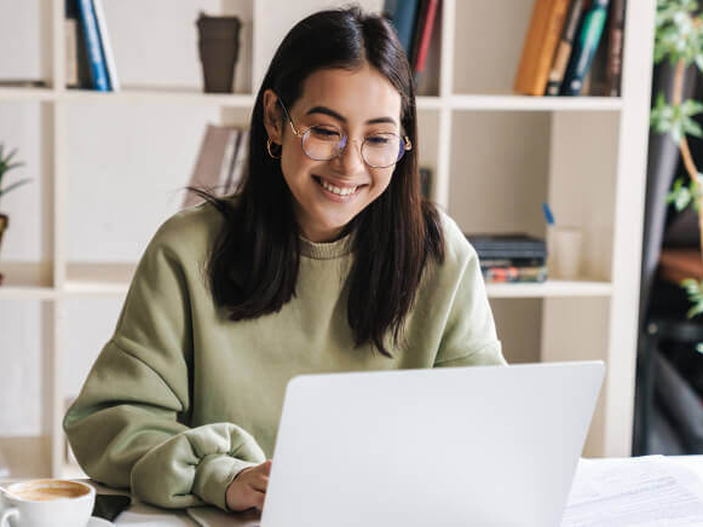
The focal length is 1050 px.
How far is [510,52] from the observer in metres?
2.58

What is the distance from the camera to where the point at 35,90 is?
2106mm

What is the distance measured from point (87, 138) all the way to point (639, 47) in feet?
4.23

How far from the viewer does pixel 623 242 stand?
2.30 metres

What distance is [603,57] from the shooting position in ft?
7.64

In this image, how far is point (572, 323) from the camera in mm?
2514

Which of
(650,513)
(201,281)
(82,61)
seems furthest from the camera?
(82,61)

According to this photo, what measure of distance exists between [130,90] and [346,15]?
97 cm

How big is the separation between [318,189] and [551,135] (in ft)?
4.79

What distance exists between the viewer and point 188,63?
8.34ft

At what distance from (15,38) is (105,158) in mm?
347

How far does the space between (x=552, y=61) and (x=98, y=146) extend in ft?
3.56

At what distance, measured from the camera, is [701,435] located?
283 cm

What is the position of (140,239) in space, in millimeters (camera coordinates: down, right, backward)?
(-58, -519, -2604)

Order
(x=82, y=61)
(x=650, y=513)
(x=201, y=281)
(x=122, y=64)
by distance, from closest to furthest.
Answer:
(x=650, y=513) < (x=201, y=281) < (x=82, y=61) < (x=122, y=64)

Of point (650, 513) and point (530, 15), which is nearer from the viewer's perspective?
point (650, 513)

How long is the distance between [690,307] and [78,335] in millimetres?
1653

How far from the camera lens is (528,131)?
8.71ft

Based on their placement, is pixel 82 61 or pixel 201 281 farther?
pixel 82 61

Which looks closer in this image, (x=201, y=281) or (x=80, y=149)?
(x=201, y=281)

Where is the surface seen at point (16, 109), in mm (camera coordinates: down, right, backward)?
(-364, -791, -2497)

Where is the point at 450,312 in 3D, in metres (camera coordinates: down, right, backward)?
(0.07, 0.14, -1.45)

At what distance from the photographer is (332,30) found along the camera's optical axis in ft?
4.30
